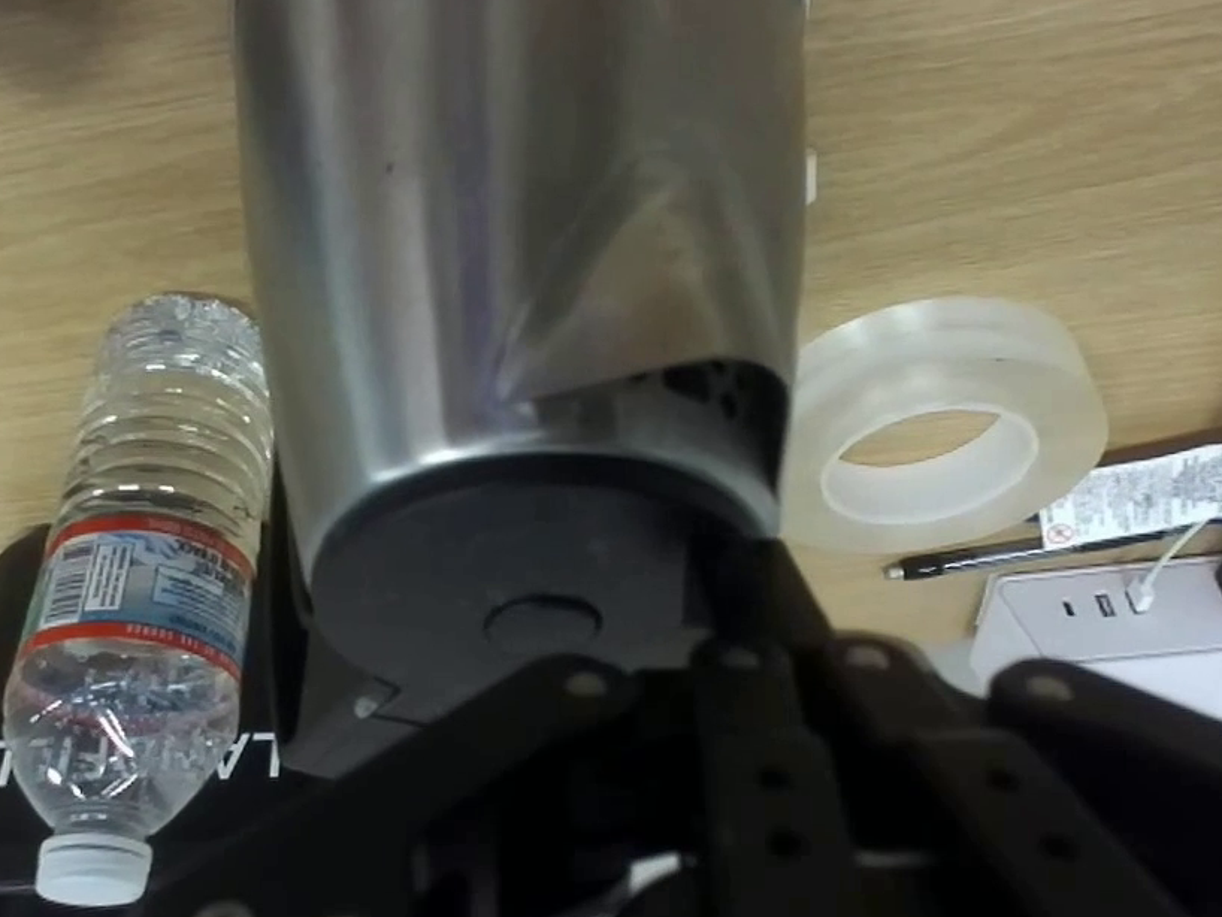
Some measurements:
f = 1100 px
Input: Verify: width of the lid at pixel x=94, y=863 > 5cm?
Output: No
